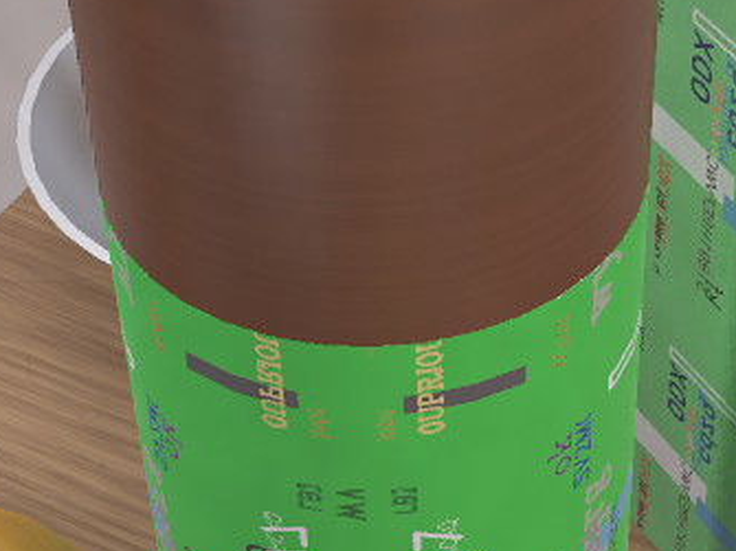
The spot at (284, 290) is at a depth of 0.327 m.
As the crow flies, the spot at (205, 547) to the spot at (622, 40) is 0.121 m.
The depth gap between the spot at (205, 547) and the farther spot at (662, 350) is 0.077 m.
Between the spot at (192, 514) and the spot at (480, 75), the nearer to the camera turns out to be the spot at (480, 75).
